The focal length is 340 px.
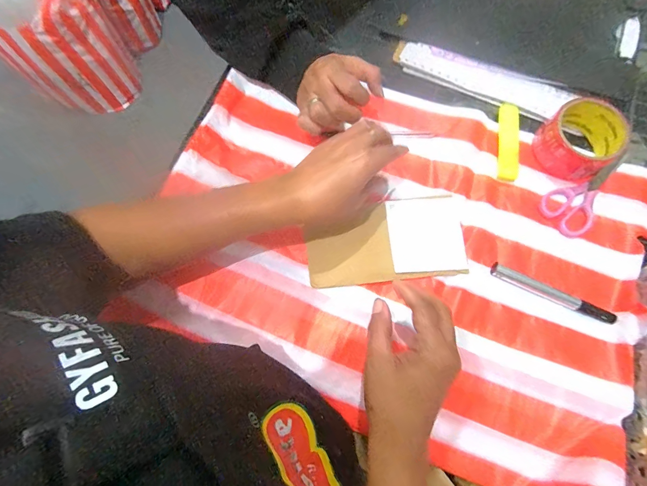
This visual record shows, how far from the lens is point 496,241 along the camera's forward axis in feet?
1.332

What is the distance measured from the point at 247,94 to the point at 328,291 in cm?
28.7

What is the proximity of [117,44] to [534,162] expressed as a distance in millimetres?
1636

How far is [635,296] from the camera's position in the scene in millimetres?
376

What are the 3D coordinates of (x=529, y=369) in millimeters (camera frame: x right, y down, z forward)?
(222, 136, 363)

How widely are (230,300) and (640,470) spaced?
43.6 cm

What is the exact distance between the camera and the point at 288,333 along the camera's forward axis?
37.0 centimetres

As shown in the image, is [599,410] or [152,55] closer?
[599,410]

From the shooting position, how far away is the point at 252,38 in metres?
0.641

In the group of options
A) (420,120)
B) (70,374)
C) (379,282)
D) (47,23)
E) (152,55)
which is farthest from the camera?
(152,55)

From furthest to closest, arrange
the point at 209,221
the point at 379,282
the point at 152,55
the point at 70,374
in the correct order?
the point at 152,55 → the point at 379,282 → the point at 209,221 → the point at 70,374

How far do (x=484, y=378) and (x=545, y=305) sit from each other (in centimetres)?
11.0

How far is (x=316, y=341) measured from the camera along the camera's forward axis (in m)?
0.368

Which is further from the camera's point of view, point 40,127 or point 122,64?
point 40,127

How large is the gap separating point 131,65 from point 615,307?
5.975 feet

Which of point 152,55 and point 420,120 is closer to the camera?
point 420,120

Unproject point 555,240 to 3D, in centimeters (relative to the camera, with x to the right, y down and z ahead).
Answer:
(27.7, -0.3, 40.3)

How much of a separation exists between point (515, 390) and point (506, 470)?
0.075 meters

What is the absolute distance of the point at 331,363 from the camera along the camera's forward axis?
14.24 inches

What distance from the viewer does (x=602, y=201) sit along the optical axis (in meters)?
0.416

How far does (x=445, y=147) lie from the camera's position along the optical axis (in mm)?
445

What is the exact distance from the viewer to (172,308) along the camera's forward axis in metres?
0.378

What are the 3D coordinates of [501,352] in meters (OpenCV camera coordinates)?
(0.194, 0.119, 0.368)
